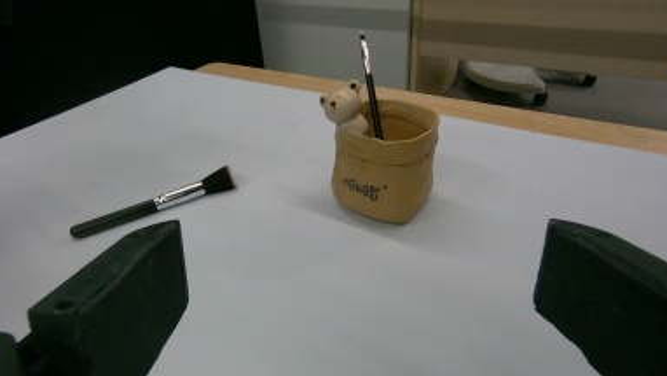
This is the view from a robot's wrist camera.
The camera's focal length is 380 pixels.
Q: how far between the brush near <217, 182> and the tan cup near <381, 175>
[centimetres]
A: 16.4 cm
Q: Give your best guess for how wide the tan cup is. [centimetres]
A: 7.4 cm
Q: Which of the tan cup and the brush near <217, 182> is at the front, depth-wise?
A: The tan cup
